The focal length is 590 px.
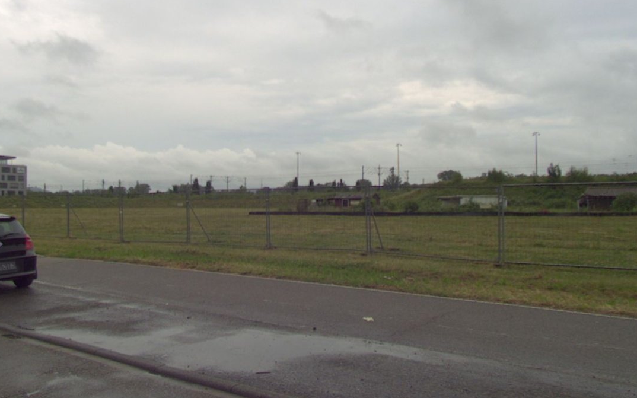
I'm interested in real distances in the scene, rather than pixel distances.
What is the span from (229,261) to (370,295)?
18.8 ft

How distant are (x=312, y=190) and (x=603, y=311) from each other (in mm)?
9930

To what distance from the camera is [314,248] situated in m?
19.5

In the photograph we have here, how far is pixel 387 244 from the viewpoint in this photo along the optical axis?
20.6 m

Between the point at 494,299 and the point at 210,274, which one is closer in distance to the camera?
the point at 494,299

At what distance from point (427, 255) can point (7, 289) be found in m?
10.9

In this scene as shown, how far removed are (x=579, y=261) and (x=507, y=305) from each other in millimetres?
7357

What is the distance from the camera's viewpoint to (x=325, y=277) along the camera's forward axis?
1199 centimetres

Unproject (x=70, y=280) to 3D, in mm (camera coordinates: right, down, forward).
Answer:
(-5112, 1640, 11721)

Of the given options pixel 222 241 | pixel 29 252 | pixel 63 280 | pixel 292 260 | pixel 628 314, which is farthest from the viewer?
pixel 222 241

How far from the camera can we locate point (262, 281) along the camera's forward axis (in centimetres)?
1149

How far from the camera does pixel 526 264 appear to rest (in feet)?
47.5

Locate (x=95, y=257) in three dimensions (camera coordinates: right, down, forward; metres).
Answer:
(-6.36, 1.64, 16.23)

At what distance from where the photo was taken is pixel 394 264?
44.4ft

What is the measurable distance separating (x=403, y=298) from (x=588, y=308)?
8.56 ft

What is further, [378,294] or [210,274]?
[210,274]

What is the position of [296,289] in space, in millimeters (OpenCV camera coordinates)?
(-409, 1562, 10535)

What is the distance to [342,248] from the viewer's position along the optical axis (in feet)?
62.9

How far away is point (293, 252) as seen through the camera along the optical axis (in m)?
18.1

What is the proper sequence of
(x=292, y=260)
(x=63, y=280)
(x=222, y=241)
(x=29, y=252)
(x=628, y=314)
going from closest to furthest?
(x=628, y=314) → (x=29, y=252) → (x=63, y=280) → (x=292, y=260) → (x=222, y=241)

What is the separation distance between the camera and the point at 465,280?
456 inches

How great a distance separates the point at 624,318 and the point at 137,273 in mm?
9255

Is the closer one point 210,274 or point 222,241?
point 210,274
